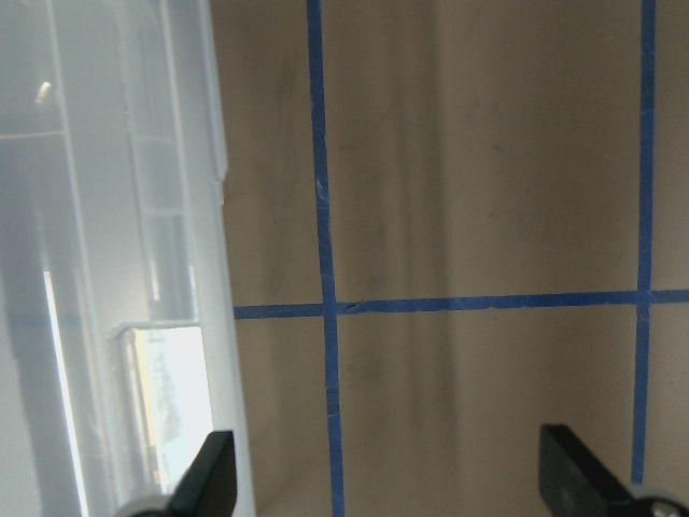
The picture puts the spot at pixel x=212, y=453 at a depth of 13.0 cm.
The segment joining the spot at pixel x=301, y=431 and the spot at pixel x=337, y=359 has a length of 6.6 cm.
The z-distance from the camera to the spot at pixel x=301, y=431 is 39.8 cm.
